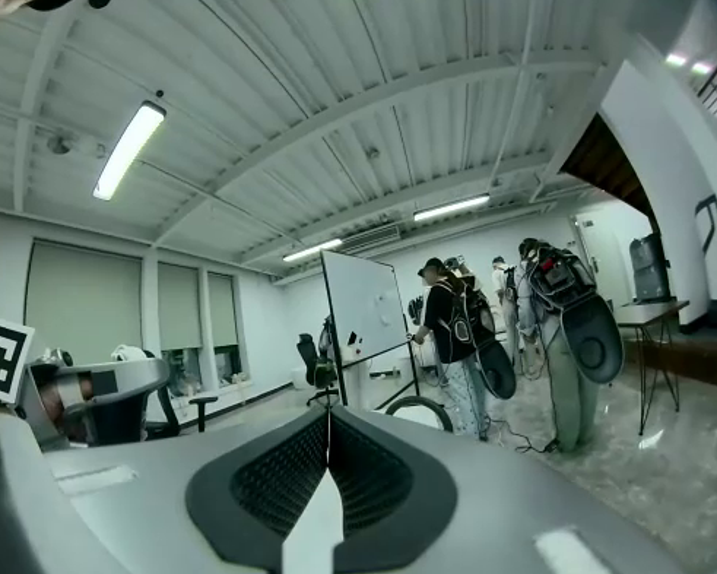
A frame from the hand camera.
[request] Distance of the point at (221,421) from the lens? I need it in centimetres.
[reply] about 254.9 cm
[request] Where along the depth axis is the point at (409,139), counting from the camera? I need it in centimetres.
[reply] about 214.2 cm
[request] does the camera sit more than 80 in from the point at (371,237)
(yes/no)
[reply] yes
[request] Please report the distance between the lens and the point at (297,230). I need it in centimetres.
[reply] about 355.4 cm
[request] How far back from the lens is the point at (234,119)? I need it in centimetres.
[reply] about 141.1 cm
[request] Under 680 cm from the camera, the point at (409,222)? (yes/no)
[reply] yes
